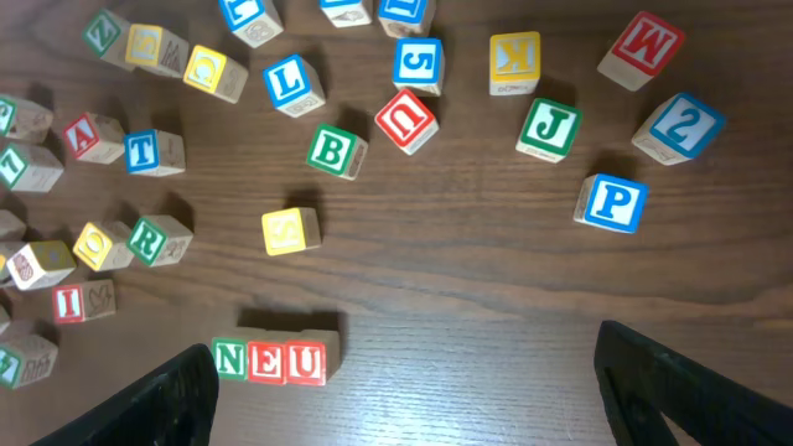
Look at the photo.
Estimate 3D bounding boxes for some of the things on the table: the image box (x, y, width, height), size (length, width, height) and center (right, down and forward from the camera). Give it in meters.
- wooden letter block: [632, 93, 94, 72], [0.036, 0.034, 0.031], [0.168, -0.055, 0.247] m
- wooden letter block: [597, 11, 88, 81], [0.035, 0.031, 0.031], [0.150, -0.104, 0.250] m
- wooden letter block: [489, 32, 52, 63], [0.034, 0.030, 0.030], [0.078, -0.102, 0.265] m
- wooden letter block: [375, 89, 65, 66], [0.033, 0.030, 0.030], [0.009, -0.068, 0.280] m
- wooden letter block: [307, 124, 61, 57], [0.033, 0.030, 0.030], [-0.040, -0.050, 0.291] m
- wooden letter block: [263, 55, 63, 63], [0.033, 0.033, 0.030], [-0.073, -0.100, 0.297] m
- wooden letter block: [183, 45, 66, 59], [0.031, 0.030, 0.030], [-0.139, -0.114, 0.310] m
- wooden letter block: [128, 216, 65, 50], [0.033, 0.032, 0.030], [-0.188, 0.014, 0.323] m
- wooden letter block: [124, 129, 62, 48], [0.033, 0.033, 0.030], [-0.194, -0.055, 0.323] m

